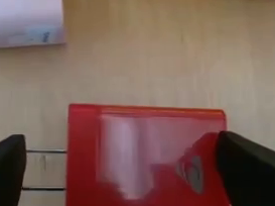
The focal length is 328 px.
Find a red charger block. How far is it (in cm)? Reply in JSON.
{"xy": [144, 174], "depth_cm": 10.3}
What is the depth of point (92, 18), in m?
0.14
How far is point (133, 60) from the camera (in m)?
0.14
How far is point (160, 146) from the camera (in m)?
0.10
